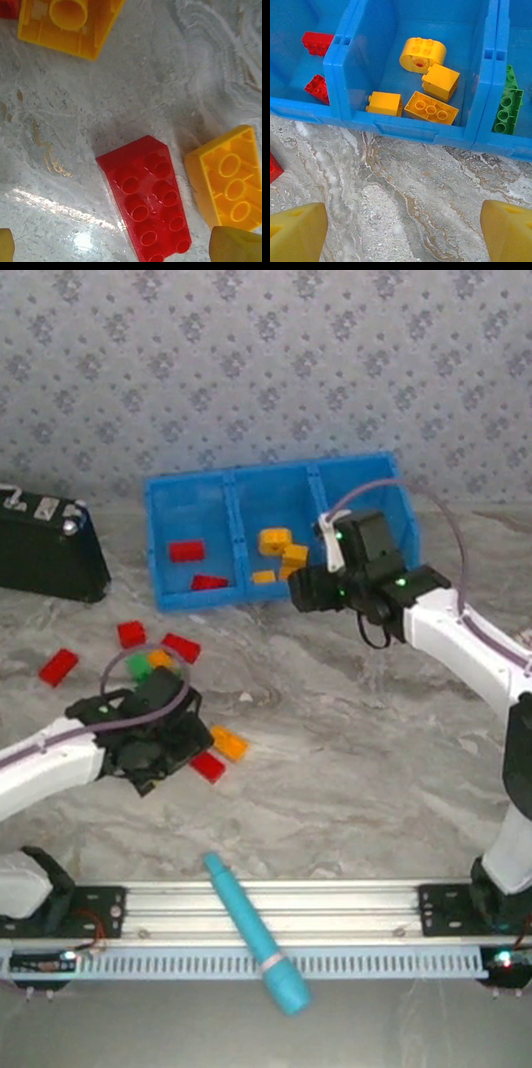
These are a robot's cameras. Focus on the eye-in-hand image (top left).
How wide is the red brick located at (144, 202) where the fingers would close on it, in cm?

roughly 3.0 centimeters

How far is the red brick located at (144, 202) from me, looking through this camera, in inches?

roughly 4.7 inches

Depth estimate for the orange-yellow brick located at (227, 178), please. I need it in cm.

roughly 13.0 centimeters

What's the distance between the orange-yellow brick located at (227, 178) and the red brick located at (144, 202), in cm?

roughly 4.7 centimeters

